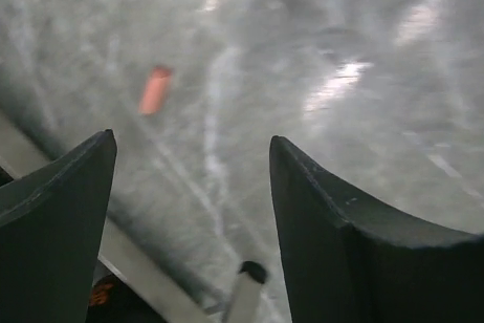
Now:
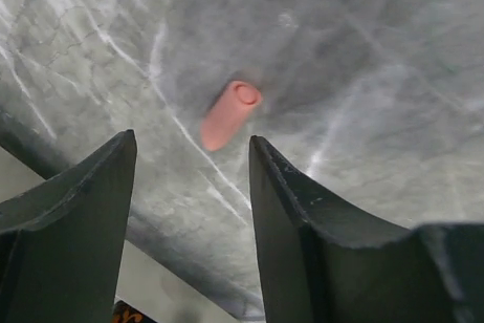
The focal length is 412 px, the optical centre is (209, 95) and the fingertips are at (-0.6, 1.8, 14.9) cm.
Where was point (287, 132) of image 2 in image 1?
[191, 102]
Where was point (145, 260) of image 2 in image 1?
[110, 232]
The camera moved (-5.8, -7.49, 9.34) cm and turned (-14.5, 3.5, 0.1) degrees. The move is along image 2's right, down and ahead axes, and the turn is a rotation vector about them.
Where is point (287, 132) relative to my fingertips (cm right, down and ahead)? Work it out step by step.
Match in image 1: (191, 102)
Lens distortion: small
Corrected for the turn = (191, 102) rotated by (14.5, -3.5, -0.1) degrees = (165, -4)
Parallax in y = -4 - 132 = -136 px
Pixels from centre = -4 - 95 = -99 px
Depth = (focal length * move down - pixels from centre * move ahead) / parallax = (412 * (-7.49) - (-99) * 9.34) / (-136) = (-3085.88 - (-924.66)) / (-136) = -2161.22 / (-136) = 15.9 cm
Right of the camera = (x - centre x) * depth / focal length = (287 - 209) * 15.9 / 412 = 3.0 cm
Down from the camera = (y - centre y) * depth / focal length = (132 - 95) * 15.9 / 412 = 1.4 cm
Offset = (right, down, depth) - fingertips = (3.0, 1.4, 15.9) - (-0.6, 1.8, 14.9) = (3.6, -0.4, 1.0) cm
Is that point where the fingertips would close? maybe
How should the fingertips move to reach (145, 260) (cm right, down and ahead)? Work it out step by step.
Match in image 1: (110, 232)
Lens distortion: small
Corrected for the turn = (110, 232) rotated by (14.5, -3.5, -0.1) degrees = (89, 124)
Parallax in y = 124 - 260 = -136 px
Pixels from centre = 124 - 95 = 29 px
Depth = (focal length * move down - pixels from centre * move ahead) / parallax = (412 * (-7.49) - 29 * 9.34) / (-136) = (-3085.88 - 270.86) / (-136) = -3356.74 / (-136) = 24.7 cm
Right of the camera = (x - centre x) * depth / focal length = (145 - 209) * 24.7 / 412 = -3.8 cm
Down from the camera = (y - centre y) * depth / focal length = (260 - 95) * 24.7 / 412 = 9.9 cm
Offset = (right, down, depth) - fingertips = (-3.8, 9.9, 24.7) - (-0.6, 1.8, 14.9) = (-3.2, 8.1, 9.8) cm
Is that point where the fingertips would close? no
